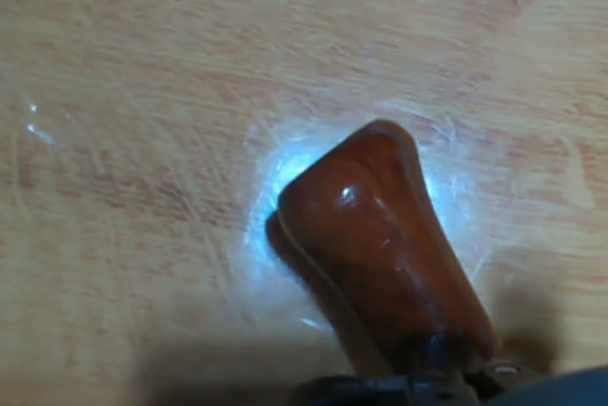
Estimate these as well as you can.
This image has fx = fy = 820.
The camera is 10.8 inches above the tabletop.
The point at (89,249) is 0.0 inches above the tabletop.
